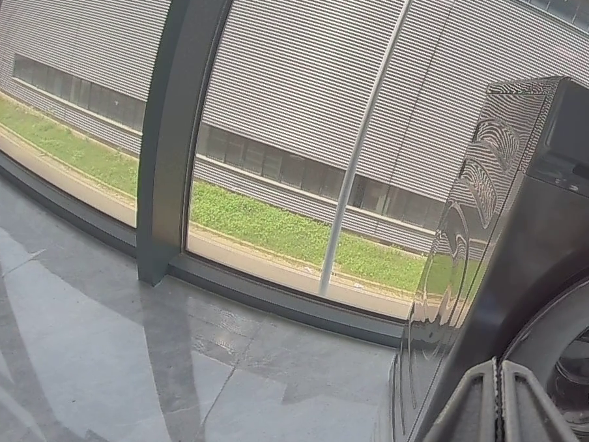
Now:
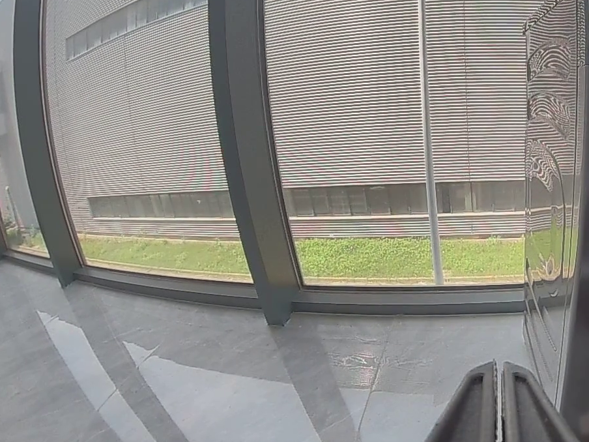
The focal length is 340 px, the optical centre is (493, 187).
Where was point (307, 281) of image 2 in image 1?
[191, 240]
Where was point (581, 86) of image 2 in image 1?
[514, 189]
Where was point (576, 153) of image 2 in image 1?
[489, 242]
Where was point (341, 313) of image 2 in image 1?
[215, 293]
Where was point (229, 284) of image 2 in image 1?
[112, 219]
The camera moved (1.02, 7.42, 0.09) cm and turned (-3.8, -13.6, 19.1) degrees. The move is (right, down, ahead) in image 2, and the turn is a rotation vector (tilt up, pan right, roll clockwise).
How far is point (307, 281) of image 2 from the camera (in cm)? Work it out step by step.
Match in image 1: (191, 240)
Lens distortion: too large to triangulate
Depth ≈ 107.6 cm
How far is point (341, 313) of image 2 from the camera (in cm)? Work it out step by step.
Match in image 1: (215, 293)
Lens distortion: too large to triangulate
Depth ≈ 103.5 cm
